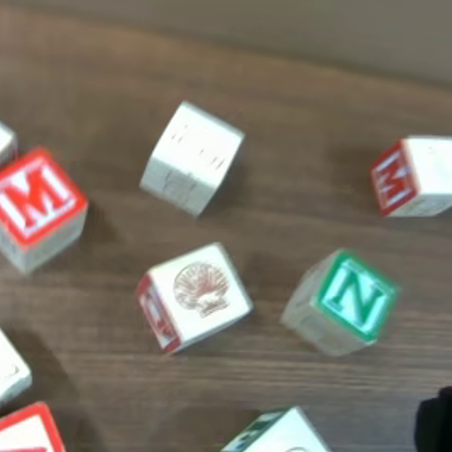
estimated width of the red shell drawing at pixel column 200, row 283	2 centimeters
